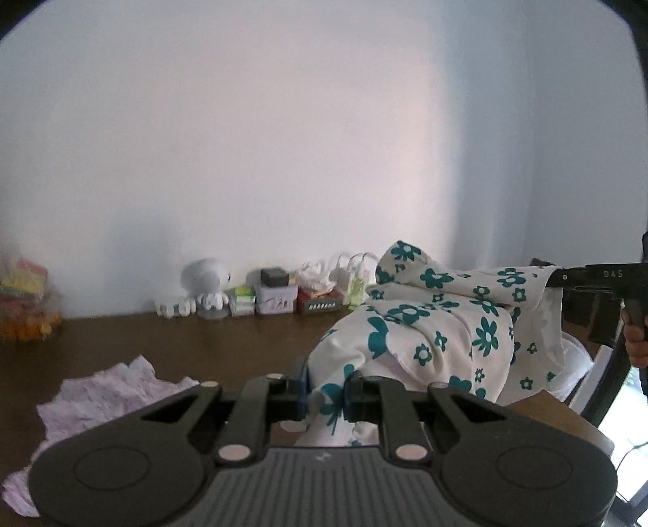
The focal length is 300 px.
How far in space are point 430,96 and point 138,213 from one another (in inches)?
35.70

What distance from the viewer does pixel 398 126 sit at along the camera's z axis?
76.5 cm

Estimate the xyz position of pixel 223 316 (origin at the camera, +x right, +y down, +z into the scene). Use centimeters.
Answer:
(-22.6, 7.1, 67.2)

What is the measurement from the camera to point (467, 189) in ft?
2.960

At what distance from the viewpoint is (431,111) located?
78.3 cm

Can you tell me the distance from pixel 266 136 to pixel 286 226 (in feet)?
0.779

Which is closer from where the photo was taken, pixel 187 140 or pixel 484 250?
pixel 187 140

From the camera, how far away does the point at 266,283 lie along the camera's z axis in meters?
0.722

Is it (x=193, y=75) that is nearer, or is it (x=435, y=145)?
(x=193, y=75)

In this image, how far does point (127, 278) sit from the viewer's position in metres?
0.615

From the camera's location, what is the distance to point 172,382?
407mm

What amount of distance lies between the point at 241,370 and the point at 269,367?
0.048 meters

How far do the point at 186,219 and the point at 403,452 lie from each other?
704 millimetres

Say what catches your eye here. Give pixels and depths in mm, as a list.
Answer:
- crumpled pale pink garment [101,401]: 254 mm
- brown table [203,345]: 534 mm

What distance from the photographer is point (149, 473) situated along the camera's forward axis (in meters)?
0.046

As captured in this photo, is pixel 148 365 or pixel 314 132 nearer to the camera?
pixel 148 365

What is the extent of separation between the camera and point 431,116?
78.7cm

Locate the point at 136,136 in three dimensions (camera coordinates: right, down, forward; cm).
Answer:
(-42.4, -34.8, 53.1)
